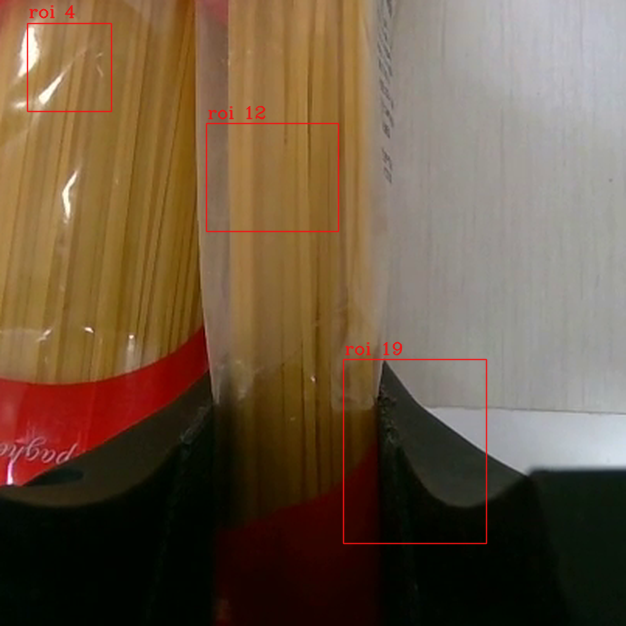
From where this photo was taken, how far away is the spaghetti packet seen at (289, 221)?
Approx. 10.6 centimeters
